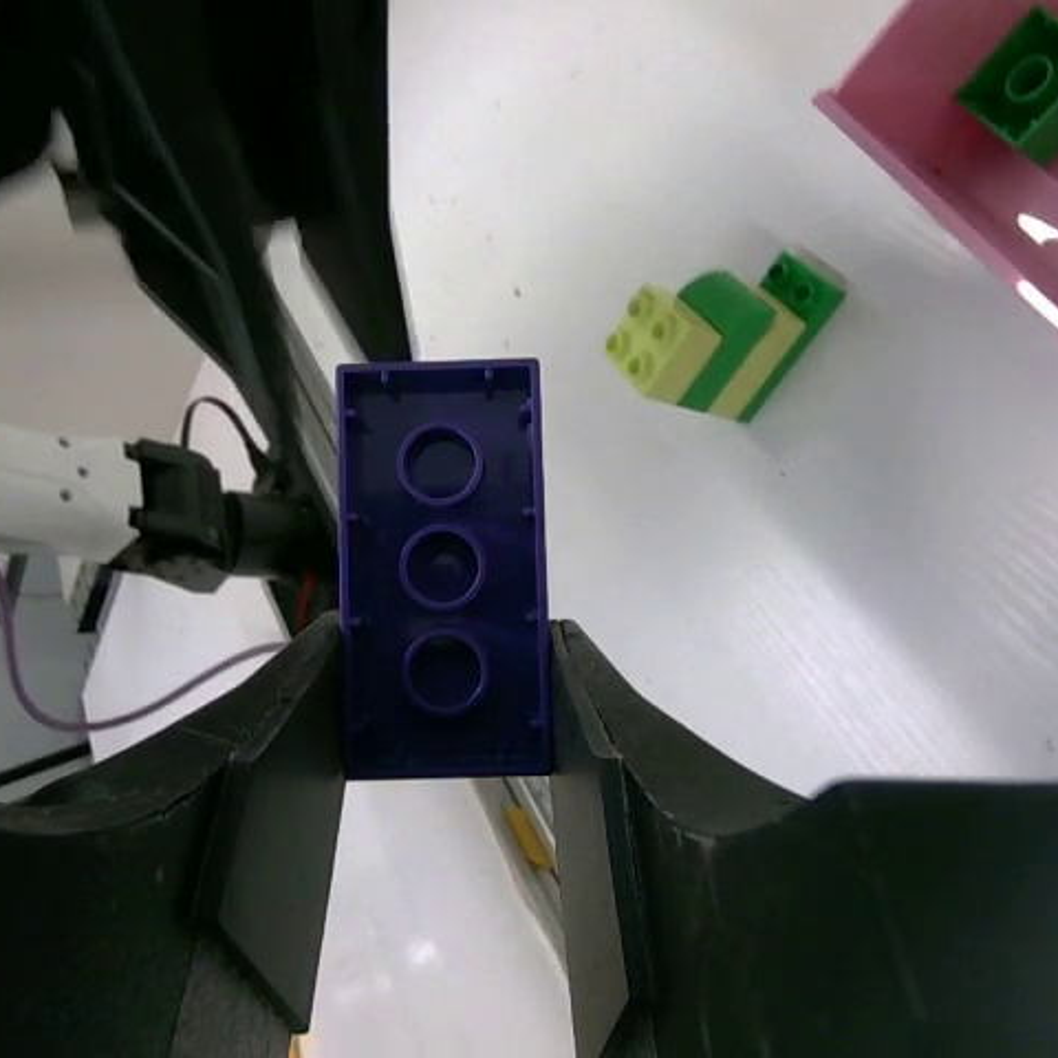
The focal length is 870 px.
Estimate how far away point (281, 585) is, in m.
0.679
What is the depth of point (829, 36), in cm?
34.5
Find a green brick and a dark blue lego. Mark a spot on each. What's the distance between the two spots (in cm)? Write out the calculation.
Green brick: pixel (1050, 78), depth ≈ 25.6 cm
Dark blue lego: pixel (437, 439), depth ≈ 13.4 cm
Difference across the image ≈ 21.4 cm
Depth difference = 25.6 - 13.4 = 12.2 cm
Straight-line distance = √(difference across the image² + depth difference²) = √(21.4² + 12.2²) = 24.6 cm
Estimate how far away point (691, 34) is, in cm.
40.2
